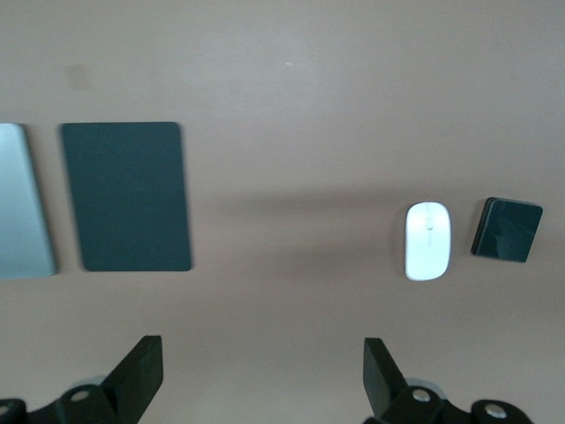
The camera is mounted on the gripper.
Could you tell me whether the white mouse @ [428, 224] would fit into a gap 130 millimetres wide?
Yes
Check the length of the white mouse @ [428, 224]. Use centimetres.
11.0 centimetres
